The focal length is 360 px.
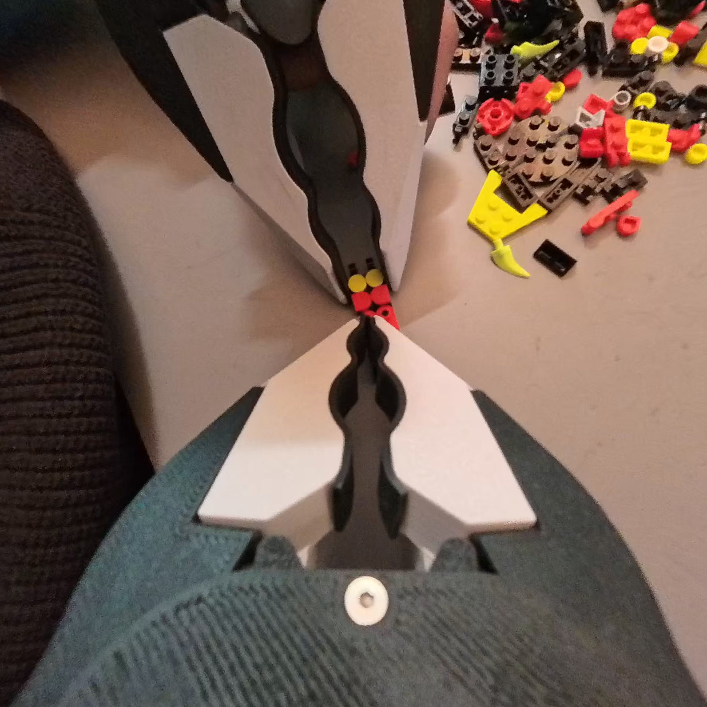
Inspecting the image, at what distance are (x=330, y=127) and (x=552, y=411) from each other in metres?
0.17

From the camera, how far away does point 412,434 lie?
0.08m

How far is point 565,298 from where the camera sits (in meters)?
0.15

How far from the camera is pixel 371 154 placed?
0.12m

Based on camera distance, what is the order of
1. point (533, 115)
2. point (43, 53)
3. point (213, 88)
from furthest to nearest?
point (43, 53) → point (533, 115) → point (213, 88)

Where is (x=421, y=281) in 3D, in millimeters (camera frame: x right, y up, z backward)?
(31, 33, -162)

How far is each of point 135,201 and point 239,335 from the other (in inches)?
3.74

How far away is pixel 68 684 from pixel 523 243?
0.592ft

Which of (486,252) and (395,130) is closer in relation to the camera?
(395,130)

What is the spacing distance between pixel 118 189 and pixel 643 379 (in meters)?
0.27

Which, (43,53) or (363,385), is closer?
(363,385)

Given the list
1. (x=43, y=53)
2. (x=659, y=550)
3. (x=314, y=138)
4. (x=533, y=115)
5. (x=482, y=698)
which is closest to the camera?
(x=482, y=698)

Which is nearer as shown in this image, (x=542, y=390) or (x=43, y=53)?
(x=542, y=390)

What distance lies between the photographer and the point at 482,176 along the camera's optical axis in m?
0.16

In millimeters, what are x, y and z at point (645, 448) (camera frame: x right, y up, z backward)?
(116, -38, -137)

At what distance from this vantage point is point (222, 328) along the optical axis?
6.90 inches

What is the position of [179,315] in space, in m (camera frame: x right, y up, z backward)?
(-0.085, 0.019, -0.180)

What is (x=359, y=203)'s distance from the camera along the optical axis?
17.2 cm

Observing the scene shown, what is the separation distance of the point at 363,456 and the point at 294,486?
0.292 feet

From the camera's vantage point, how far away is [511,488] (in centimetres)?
6.9

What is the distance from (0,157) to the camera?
0.543 ft

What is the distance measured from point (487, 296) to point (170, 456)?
0.16 meters

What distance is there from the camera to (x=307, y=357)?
0.11 meters
